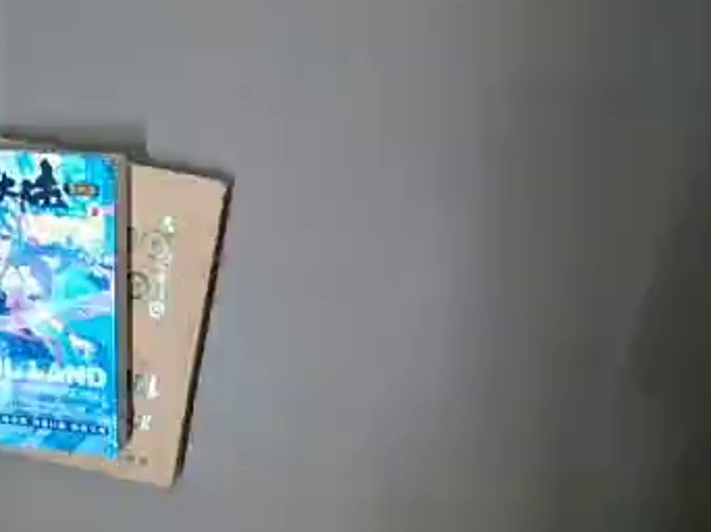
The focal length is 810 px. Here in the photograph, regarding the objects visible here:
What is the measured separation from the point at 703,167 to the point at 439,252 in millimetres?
179

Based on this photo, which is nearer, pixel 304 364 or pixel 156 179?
pixel 156 179

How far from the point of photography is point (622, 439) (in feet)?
1.946

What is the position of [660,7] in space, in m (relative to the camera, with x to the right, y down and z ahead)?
(0.189, -0.161, 0.544)

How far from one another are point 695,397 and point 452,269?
0.196m

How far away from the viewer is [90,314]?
53.5 centimetres

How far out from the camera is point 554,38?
21.54 inches

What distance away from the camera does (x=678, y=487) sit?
599 mm

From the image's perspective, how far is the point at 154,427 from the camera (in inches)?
22.68

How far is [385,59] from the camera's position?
548mm

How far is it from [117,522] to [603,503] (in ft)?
1.216

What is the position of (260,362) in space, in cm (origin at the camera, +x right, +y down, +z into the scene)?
(-7.0, 7.1, 58.3)

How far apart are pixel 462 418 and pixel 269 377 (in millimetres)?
144

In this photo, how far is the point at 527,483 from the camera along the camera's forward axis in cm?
59.8

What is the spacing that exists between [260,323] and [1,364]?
188mm

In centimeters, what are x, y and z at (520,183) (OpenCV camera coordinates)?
(10.9, -5.4, 56.3)

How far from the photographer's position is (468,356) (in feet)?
1.912

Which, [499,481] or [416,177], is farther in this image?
[499,481]

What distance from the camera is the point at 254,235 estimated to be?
568 millimetres

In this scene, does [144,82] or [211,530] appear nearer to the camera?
[144,82]

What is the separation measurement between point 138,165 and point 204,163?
4.6cm
